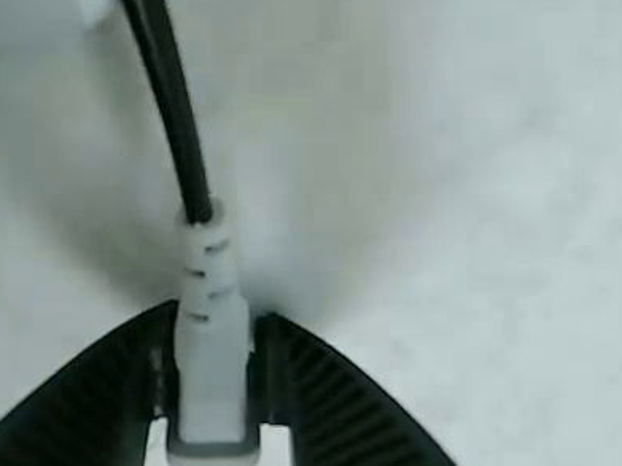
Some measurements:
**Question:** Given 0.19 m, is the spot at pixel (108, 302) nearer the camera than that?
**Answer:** Yes.

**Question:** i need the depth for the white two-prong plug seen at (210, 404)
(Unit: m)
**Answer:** Around 0.115 m.

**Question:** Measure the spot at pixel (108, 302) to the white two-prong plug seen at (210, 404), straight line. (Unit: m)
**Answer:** Around 0.027 m.

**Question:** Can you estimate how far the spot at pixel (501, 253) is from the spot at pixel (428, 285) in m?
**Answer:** Around 0.012 m.

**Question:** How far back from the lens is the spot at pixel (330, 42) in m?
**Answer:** Around 0.097 m.

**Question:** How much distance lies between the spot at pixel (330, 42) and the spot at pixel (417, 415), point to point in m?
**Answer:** Around 0.070 m.

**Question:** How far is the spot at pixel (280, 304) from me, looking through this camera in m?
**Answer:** Around 0.123 m.

